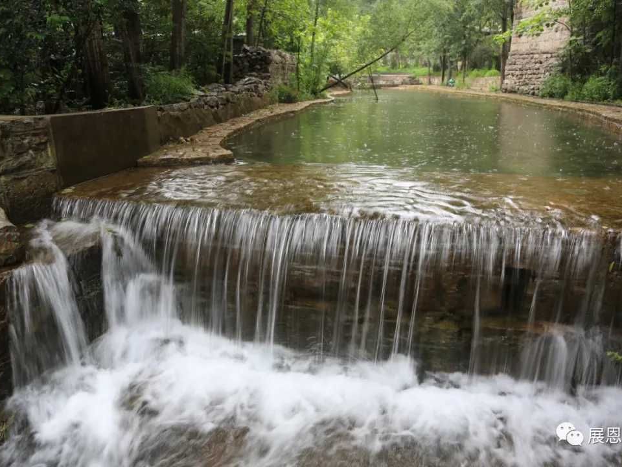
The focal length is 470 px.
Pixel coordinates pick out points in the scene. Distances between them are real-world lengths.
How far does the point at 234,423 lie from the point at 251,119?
1028cm

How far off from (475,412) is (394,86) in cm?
4473

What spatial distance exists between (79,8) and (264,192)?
3967 mm

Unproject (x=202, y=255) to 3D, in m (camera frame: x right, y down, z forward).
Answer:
(-1.18, 0.24, 5.10)

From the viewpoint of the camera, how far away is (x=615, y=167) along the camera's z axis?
24.5 ft

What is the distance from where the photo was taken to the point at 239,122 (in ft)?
41.0

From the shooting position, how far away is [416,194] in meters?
5.57

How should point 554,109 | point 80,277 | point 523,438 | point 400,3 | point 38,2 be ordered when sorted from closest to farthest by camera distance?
point 523,438 → point 80,277 → point 38,2 → point 554,109 → point 400,3

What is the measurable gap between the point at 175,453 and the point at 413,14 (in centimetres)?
2809

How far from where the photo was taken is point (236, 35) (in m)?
18.9

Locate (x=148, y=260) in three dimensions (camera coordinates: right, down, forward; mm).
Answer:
(-1829, 302, 5297)

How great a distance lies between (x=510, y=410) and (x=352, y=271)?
186 centimetres

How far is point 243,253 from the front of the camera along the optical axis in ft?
16.3

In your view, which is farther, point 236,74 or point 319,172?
point 236,74

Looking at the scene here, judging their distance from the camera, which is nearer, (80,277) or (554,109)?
(80,277)

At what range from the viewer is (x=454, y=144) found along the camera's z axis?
987cm

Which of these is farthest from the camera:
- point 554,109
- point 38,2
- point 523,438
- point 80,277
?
point 554,109

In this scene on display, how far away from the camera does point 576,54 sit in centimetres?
2042

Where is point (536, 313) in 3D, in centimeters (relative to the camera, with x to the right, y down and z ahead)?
(205, 73, 426)

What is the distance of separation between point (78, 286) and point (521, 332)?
4.33 metres

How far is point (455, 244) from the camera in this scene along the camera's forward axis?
4393 mm

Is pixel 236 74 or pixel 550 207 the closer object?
pixel 550 207

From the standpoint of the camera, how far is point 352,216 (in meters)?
4.81
